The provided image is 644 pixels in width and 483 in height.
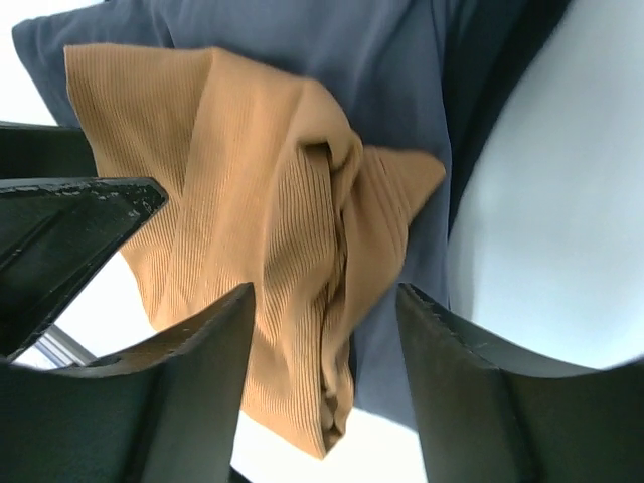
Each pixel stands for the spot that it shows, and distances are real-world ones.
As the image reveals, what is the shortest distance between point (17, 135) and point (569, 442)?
0.821 feet

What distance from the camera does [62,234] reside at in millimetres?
147

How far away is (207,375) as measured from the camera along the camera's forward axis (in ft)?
0.300

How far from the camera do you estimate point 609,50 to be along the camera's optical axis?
131mm

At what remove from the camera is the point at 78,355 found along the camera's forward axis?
478 mm

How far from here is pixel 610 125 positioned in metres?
0.137

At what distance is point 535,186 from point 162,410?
15.5 centimetres

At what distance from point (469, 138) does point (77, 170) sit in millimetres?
205

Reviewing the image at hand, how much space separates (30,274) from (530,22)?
21.0 centimetres

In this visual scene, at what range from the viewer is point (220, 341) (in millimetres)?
102

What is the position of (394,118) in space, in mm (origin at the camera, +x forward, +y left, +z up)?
(163, -29, 52)

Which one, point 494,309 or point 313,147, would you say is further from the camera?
point 494,309

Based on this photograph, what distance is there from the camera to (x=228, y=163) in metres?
0.176

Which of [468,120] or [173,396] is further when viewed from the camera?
[468,120]

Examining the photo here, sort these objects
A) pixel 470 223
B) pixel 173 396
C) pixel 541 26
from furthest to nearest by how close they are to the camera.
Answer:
pixel 470 223 → pixel 541 26 → pixel 173 396

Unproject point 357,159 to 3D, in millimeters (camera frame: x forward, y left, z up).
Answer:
(148, -12, 31)

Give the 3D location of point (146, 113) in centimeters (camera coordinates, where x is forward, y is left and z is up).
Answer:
(18.5, 8.8, 6.1)

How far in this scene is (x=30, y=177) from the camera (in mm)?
199

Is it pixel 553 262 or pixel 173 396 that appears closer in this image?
pixel 173 396

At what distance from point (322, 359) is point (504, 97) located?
13.7cm

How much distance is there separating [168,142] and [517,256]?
0.174 meters

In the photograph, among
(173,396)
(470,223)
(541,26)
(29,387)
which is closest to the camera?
(29,387)

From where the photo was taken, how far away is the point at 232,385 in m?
0.116
